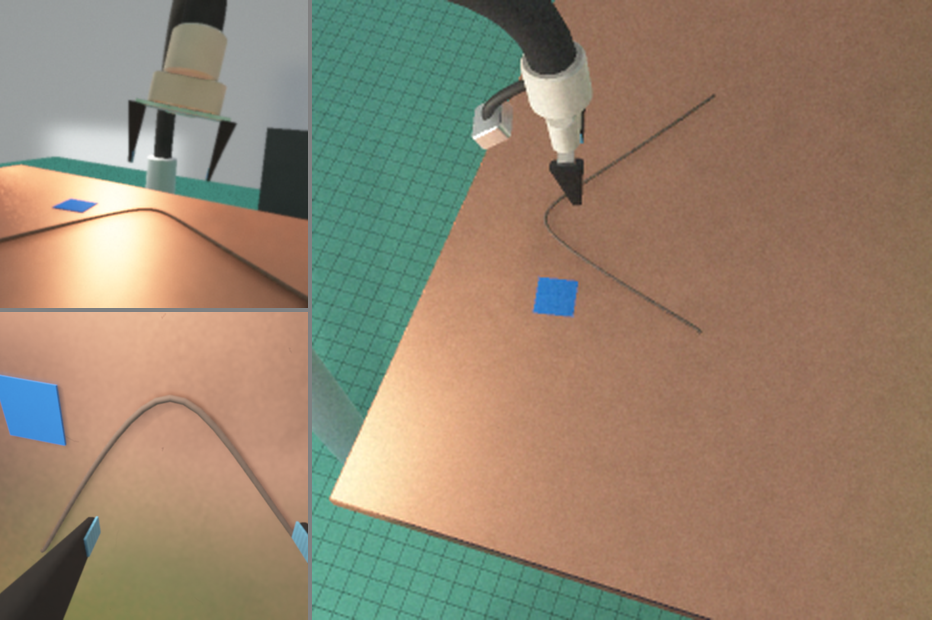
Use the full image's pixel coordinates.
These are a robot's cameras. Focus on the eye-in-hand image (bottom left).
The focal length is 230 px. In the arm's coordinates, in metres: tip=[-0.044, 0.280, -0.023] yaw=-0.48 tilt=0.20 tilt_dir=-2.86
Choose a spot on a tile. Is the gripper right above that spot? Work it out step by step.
Tile: pixel (31, 409)
Going straight down, the gripper lands at: (204, 457)
Error right in the image ≈ -0.138 m
Error up in the image ≈ 0.029 m
Image right, in the arm's axes = (cos(yaw), sin(yaw)) = (cos(-0.48), sin(-0.48)) = (0.887, -0.462)
Image up, in the arm's axes = (-sin(yaw), cos(yaw)) = (0.462, 0.887)
Move = error right × image right + error up × image up = -0.138 × (0.887, -0.462) + 0.029 × (0.462, 0.887) = (-0.109, 0.089) m
Target = tip + move = (-0.044, 0.280) + (-0.109, 0.089) = (-0.153, 0.369) m
Length of the move = √((-0.109)² + 0.089²) = 0.141 m
Lined up (within 0.02 m)? 0.141 ≥ 0.02, so no
